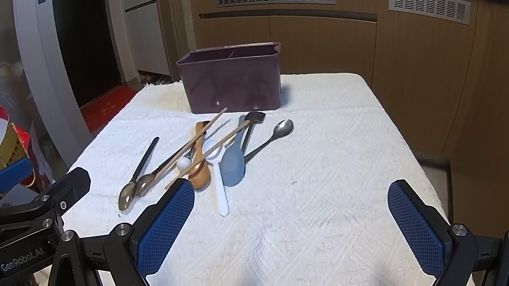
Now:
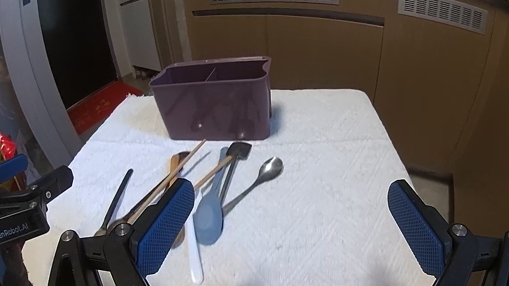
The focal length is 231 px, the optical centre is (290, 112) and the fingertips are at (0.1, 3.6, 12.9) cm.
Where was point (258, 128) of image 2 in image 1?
[270, 101]
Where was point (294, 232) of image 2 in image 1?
[306, 171]
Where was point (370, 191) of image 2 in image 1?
[367, 142]
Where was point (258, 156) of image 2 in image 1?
[271, 120]
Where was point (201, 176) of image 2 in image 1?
[223, 136]
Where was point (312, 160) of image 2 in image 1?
[317, 122]
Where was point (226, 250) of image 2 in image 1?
[248, 188]
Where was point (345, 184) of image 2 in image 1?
[346, 137]
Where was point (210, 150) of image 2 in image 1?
[229, 118]
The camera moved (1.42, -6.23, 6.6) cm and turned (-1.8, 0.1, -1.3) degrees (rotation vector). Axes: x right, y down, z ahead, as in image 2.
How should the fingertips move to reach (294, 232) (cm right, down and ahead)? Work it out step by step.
In image 1: (306, 171)
Lens distortion: too large to triangulate
Depth by eye ~ 22.5 cm
Right of the camera ~ 0.4 cm
Down from the camera ~ 12.9 cm
From the fingertips = (right, down, depth) - fingertips = (0.4, 12.9, 22.5) - (0.1, 3.6, 12.9) = (0.3, 9.3, 9.6) cm
Would the fingertips close on that exact spot? no
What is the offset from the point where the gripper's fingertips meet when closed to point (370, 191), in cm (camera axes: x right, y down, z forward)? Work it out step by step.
In image 1: (367, 142)
Lens distortion: too large to triangulate
Depth by eye ~ 26.6 cm
Right of the camera ~ 10.1 cm
Down from the camera ~ 9.9 cm
From the fingertips = (right, down, depth) - fingertips = (10.1, 9.9, 26.6) - (0.1, 3.6, 12.9) = (10.0, 6.3, 13.7) cm
Would the fingertips close on that exact spot? no
